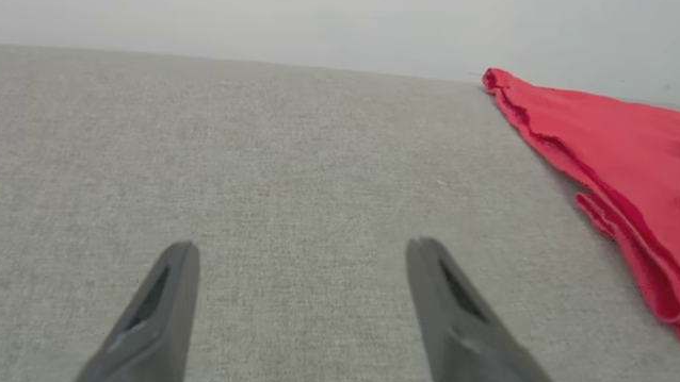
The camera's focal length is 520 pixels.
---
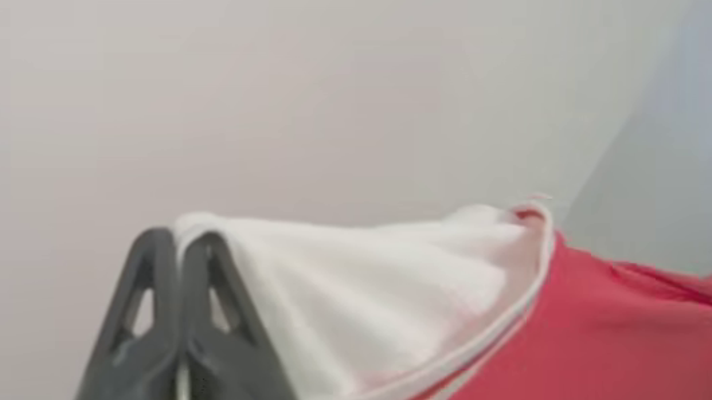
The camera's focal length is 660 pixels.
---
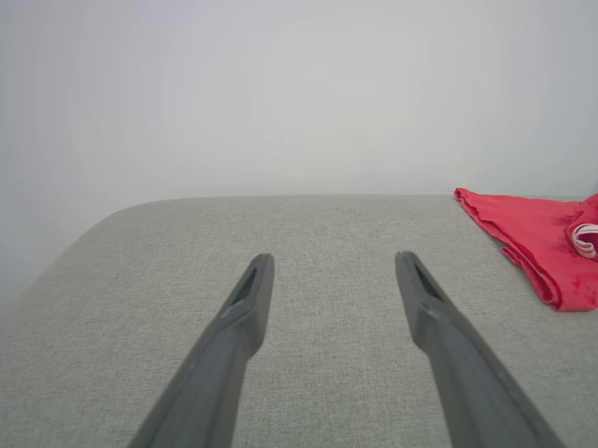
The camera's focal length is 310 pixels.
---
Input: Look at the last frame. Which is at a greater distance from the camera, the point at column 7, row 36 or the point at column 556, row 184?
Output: The point at column 556, row 184
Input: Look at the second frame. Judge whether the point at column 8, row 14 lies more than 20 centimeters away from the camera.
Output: Yes
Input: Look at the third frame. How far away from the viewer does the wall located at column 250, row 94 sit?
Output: 54.9 centimeters
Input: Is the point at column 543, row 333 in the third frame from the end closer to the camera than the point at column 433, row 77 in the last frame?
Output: Yes
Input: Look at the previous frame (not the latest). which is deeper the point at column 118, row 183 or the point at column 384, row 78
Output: The point at column 384, row 78
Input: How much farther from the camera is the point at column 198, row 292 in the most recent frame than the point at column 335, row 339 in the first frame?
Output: 11.6 centimeters
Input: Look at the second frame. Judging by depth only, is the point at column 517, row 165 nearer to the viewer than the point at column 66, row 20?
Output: No
